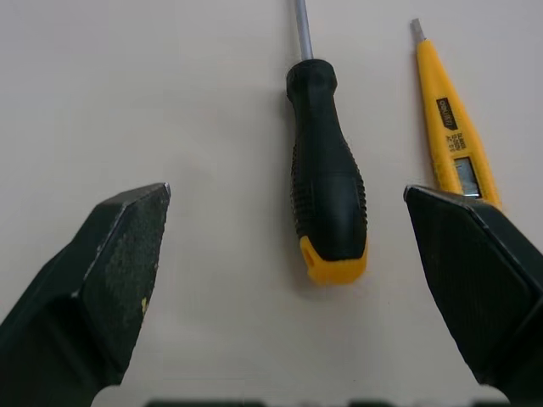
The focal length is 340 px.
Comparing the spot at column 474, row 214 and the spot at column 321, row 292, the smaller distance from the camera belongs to the spot at column 474, row 214.
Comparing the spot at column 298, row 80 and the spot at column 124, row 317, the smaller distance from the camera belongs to the spot at column 124, row 317.
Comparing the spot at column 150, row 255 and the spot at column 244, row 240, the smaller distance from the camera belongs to the spot at column 150, row 255.
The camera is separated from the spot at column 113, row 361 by 6.3 cm.
